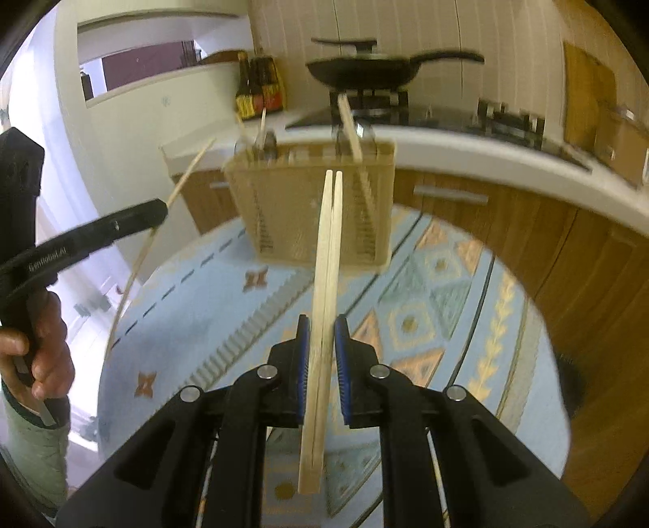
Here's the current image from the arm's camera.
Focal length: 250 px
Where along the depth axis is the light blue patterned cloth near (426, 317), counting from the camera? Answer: Maybe 251 millimeters.
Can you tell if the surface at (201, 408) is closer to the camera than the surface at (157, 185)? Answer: Yes
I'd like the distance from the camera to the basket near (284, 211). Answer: 271 millimeters.
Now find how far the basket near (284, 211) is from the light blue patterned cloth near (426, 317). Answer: It comes to 195 millimeters.
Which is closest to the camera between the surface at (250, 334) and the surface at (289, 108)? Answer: The surface at (250, 334) is closest.
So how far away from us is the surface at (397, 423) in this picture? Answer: The depth is 58 millimeters.
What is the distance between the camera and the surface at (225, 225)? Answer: 433 millimeters from the camera.
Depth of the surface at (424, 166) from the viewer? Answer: 376 millimeters, roughly.
